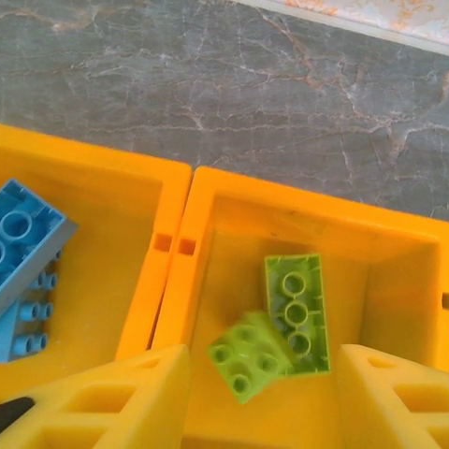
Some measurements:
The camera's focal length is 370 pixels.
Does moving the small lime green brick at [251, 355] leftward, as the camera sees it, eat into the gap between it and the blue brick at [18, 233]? Yes.
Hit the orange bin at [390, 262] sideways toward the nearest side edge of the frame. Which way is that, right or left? Right.
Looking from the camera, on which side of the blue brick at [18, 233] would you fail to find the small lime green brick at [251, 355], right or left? Left.
